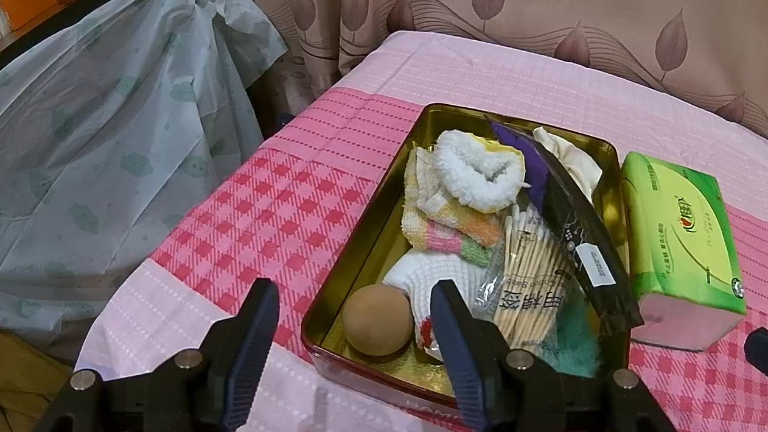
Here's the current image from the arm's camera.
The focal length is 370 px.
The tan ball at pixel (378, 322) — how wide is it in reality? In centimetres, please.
3.7 centimetres
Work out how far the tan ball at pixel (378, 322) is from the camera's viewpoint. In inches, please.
7.4 inches
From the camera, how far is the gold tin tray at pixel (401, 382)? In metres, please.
0.159 metres
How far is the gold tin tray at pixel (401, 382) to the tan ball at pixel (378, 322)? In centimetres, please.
3.7 centimetres
